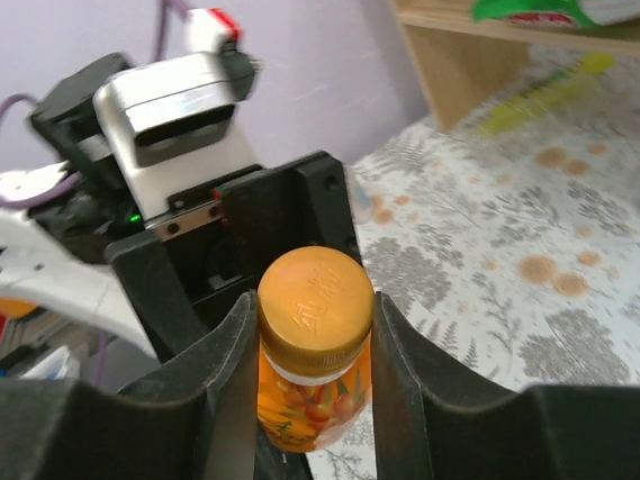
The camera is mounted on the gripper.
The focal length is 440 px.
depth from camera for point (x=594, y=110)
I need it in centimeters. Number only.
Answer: 60.4
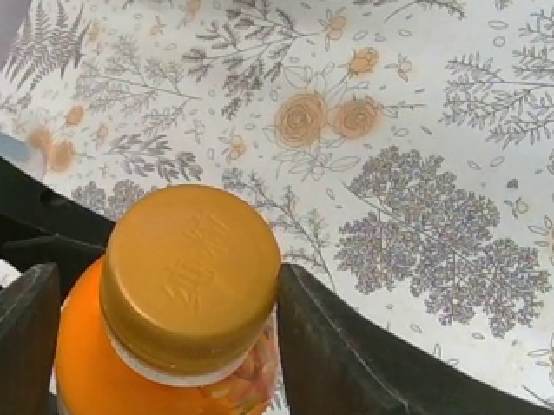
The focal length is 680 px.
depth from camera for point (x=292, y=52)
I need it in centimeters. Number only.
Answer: 48.8
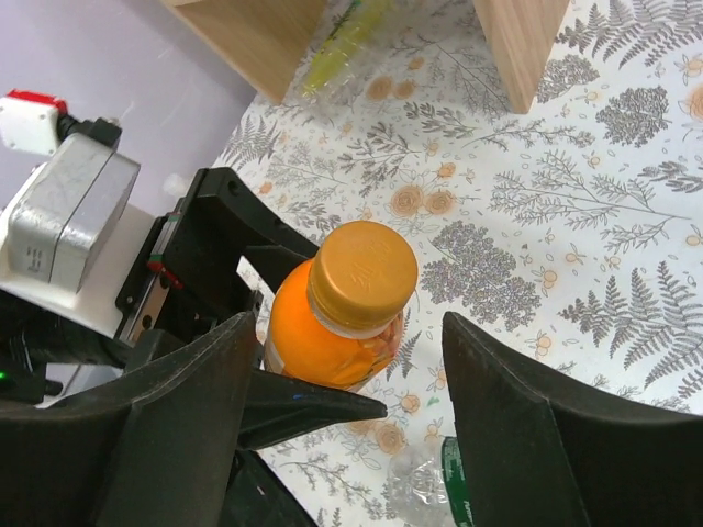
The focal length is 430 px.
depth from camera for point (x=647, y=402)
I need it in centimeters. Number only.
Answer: 32.2
